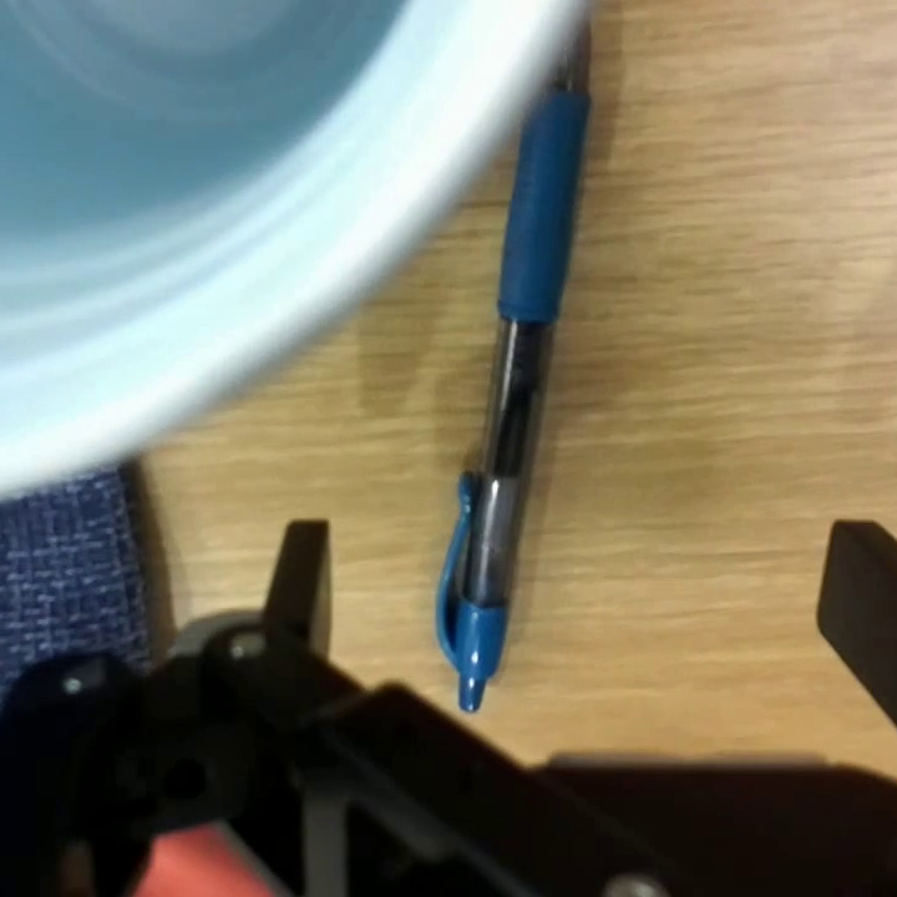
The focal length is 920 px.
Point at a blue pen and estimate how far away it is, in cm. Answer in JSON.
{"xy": [541, 219], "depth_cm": 15.4}
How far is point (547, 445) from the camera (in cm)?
18.1
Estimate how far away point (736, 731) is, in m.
0.208
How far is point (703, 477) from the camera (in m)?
0.183
